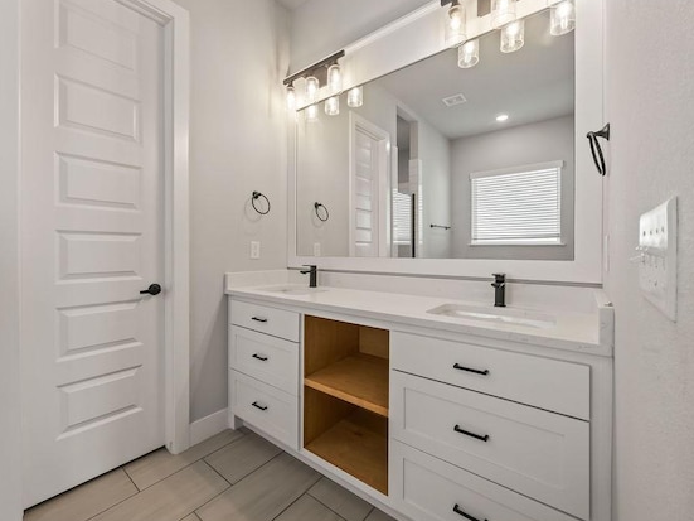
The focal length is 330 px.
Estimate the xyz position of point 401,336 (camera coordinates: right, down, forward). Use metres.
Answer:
(0.20, 0.28, 1.21)

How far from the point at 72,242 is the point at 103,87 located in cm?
73

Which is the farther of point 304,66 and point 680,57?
point 304,66

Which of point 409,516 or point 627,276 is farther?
point 409,516

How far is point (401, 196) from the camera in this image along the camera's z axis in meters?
1.80

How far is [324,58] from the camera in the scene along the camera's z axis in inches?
80.3

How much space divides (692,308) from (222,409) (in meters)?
2.10

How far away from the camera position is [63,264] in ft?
4.47

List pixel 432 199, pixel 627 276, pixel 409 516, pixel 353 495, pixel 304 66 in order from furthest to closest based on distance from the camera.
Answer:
pixel 304 66, pixel 432 199, pixel 353 495, pixel 409 516, pixel 627 276

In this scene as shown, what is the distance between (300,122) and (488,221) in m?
1.43

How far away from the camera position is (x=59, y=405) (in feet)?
4.50

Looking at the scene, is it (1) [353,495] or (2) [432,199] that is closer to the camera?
(1) [353,495]

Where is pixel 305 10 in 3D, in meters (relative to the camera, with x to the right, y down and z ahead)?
(-0.29, -1.70, 2.20)

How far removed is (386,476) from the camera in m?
1.34

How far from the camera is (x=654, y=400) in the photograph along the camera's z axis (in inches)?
17.6

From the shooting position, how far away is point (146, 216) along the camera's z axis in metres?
1.62

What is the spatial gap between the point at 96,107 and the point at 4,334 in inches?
40.1

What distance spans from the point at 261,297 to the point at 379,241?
731mm

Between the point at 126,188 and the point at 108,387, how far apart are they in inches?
37.7

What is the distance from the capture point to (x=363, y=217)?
1979 millimetres

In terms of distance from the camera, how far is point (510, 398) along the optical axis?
38.8 inches

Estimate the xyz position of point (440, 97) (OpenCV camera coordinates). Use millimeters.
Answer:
(468, -826, 1668)

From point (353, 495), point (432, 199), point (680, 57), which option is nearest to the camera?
point (680, 57)
